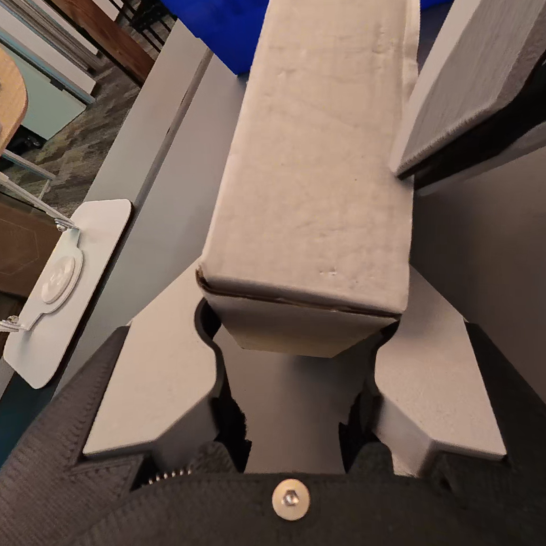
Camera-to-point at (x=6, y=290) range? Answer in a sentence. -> The distance between the lens and the point at (x=6, y=290) is 227.7cm.
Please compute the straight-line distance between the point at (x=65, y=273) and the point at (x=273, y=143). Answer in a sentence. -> The distance from the point at (x=65, y=273) to the point at (x=273, y=143) is 39.6cm.
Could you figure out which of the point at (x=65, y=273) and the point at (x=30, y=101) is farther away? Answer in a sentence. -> Between the point at (x=65, y=273) and the point at (x=30, y=101), the more distant from the lens is the point at (x=30, y=101).
